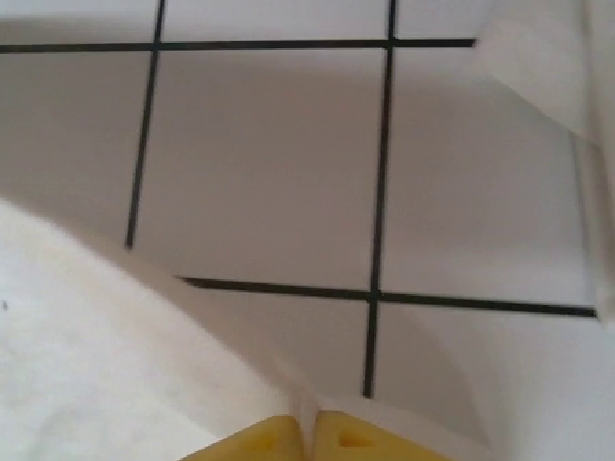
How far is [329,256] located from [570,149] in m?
0.10

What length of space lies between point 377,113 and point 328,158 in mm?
26

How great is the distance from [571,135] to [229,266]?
0.14m

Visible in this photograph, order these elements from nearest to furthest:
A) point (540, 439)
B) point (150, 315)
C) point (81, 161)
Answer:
1. point (540, 439)
2. point (150, 315)
3. point (81, 161)

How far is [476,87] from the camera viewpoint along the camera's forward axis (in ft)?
0.68

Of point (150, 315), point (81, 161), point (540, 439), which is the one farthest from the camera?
point (81, 161)

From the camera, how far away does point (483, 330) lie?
0.19 meters

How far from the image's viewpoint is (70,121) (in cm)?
23.4

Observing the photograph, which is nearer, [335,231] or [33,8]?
[335,231]

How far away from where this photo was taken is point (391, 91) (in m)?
0.21

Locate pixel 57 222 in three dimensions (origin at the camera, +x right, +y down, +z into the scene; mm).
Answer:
(-105, -3, 225)

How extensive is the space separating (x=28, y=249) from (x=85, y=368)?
56 millimetres

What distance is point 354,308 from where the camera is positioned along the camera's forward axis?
0.656 feet

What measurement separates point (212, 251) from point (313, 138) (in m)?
0.06

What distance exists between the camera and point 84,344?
0.702 ft

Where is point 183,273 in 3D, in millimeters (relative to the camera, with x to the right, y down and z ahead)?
(-49, 17, 213)

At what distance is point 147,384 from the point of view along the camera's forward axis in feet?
0.68

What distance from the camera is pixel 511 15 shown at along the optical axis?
0.20m

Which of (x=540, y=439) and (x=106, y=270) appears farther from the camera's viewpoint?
(x=106, y=270)

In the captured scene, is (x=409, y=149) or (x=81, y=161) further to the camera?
(x=81, y=161)

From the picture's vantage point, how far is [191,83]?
228 mm

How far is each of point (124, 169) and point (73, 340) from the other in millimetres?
73

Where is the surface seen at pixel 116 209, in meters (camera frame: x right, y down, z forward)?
(-0.079, -0.008, 0.223)
